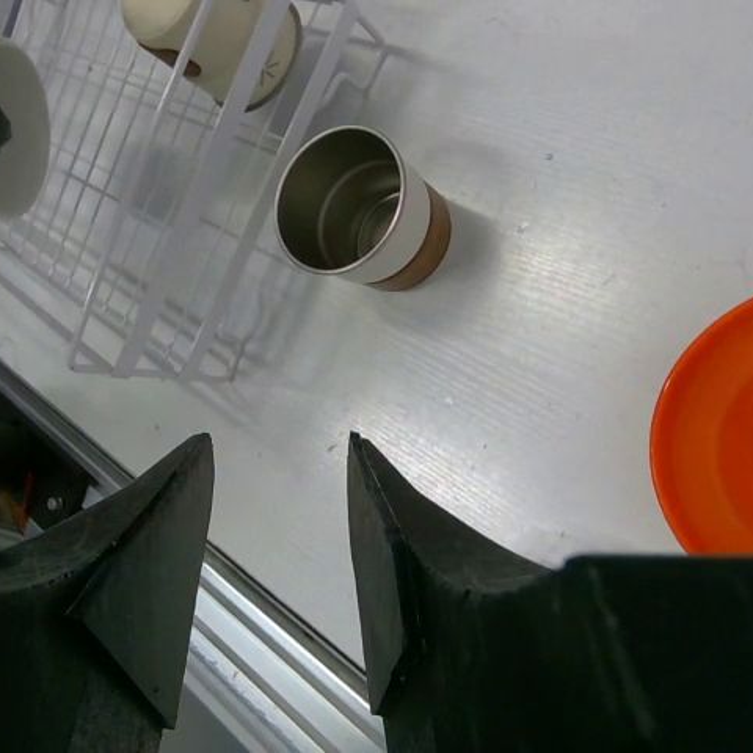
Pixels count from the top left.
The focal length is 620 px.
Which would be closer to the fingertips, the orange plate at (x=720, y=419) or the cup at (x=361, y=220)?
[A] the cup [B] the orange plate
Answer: B
